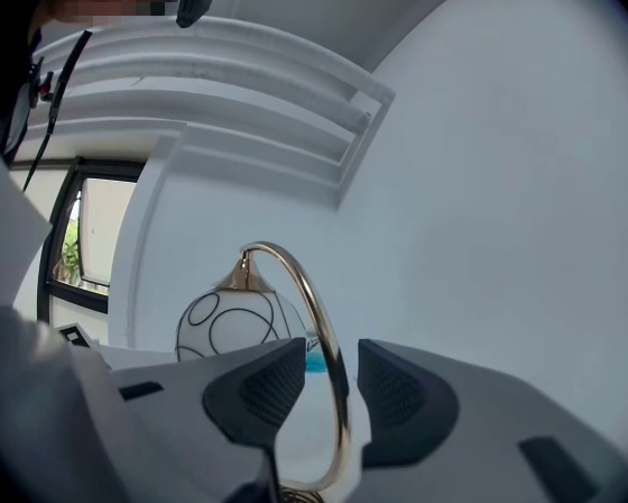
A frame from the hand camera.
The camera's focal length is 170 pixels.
which is nearer, point [472, 220] or point [335, 241] point [472, 220]
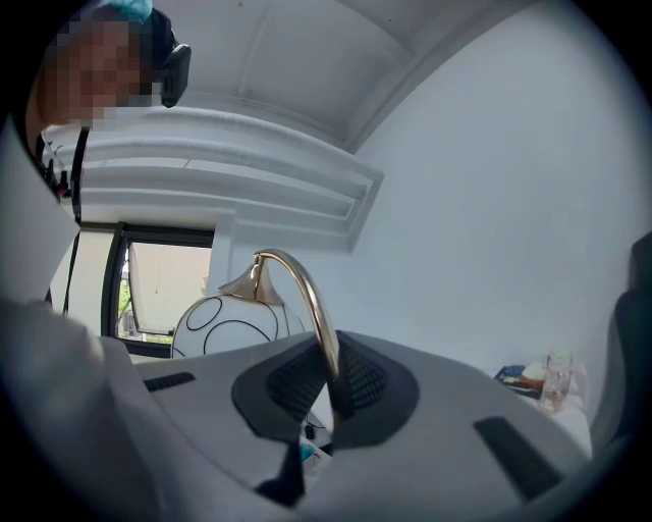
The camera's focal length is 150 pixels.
which is nearer, point [287, 366] or point [364, 218] point [287, 366]
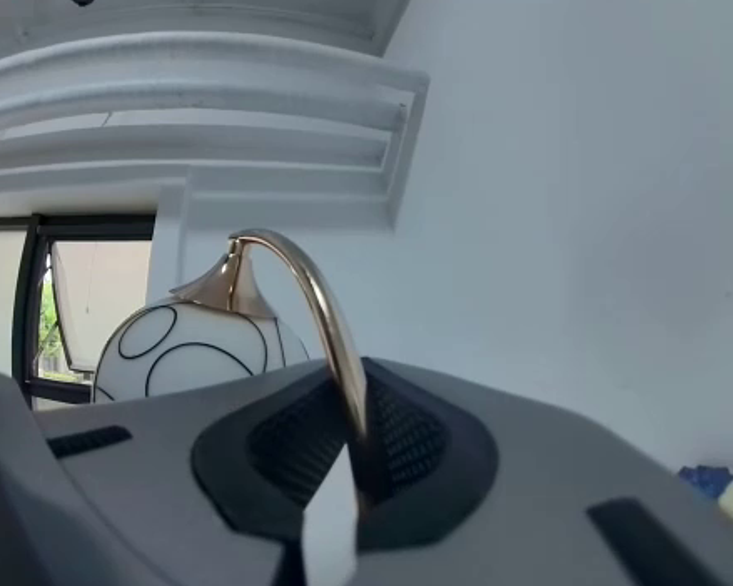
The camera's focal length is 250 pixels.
which is nearer, point [518, 32] or point [491, 44] point [518, 32]
